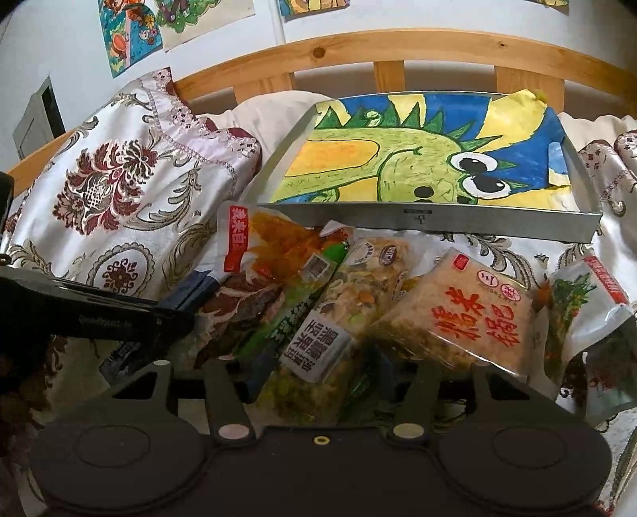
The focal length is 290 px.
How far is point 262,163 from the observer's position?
406mm

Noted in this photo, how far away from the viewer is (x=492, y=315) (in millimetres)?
141

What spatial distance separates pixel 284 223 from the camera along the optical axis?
225 mm

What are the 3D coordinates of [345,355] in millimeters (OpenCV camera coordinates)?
(12, 40, 143)

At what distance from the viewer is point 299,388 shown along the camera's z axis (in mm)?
140

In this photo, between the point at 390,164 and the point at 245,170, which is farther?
the point at 245,170

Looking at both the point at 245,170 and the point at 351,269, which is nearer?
the point at 351,269

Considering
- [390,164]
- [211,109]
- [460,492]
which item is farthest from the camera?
[211,109]

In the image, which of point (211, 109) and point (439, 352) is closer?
point (439, 352)

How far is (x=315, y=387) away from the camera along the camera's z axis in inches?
5.44

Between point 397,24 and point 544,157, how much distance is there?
1.083ft

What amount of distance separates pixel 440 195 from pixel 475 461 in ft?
0.870

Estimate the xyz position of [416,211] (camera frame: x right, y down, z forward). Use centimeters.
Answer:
(7.7, -5.1, 23.1)

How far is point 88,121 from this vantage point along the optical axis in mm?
333

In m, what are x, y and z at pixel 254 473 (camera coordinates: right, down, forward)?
(-0.012, 0.036, 0.044)

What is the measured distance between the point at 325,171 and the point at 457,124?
19.4 cm

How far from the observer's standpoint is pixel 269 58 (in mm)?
404

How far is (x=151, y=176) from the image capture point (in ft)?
1.233

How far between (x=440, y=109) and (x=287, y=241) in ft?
1.019

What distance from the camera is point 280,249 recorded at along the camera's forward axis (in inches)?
8.83

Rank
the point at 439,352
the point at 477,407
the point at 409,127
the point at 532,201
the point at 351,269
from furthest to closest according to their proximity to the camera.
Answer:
the point at 409,127
the point at 532,201
the point at 351,269
the point at 439,352
the point at 477,407

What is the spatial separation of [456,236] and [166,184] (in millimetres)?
363

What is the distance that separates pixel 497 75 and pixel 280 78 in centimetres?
35.3
